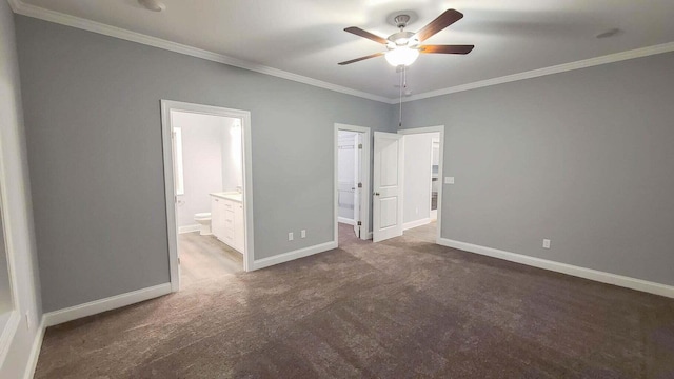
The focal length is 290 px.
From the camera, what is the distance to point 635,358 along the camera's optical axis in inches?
84.4

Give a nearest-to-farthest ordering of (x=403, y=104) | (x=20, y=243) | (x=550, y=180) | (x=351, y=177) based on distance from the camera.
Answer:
(x=20, y=243)
(x=550, y=180)
(x=403, y=104)
(x=351, y=177)

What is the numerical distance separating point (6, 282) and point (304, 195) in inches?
119

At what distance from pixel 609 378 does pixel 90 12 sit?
186 inches

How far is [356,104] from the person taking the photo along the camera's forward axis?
492 centimetres

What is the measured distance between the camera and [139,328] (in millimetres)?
2486

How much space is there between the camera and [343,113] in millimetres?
4719

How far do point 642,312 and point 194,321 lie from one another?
4.25 metres

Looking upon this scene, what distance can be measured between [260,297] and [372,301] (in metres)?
1.19

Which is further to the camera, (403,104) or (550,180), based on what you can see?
(403,104)

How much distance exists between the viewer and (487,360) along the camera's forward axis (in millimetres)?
2119

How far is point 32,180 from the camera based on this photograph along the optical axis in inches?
93.4

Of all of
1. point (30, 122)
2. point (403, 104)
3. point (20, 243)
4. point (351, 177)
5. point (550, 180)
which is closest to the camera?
point (20, 243)

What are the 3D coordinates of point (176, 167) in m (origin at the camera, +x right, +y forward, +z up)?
(-3.27, 5.88, 0.44)

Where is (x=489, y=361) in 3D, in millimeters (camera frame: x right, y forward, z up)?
(1113, 2109, -1259)

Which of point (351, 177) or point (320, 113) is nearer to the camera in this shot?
point (320, 113)

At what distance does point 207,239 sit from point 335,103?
3377 millimetres

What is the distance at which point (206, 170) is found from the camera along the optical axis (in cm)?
624

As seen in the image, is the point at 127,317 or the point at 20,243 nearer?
the point at 20,243

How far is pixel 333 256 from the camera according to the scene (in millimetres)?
4383

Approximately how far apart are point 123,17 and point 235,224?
296cm

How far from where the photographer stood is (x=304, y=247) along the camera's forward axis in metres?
4.37

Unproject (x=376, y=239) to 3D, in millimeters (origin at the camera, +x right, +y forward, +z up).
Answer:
(707, 5160, -895)
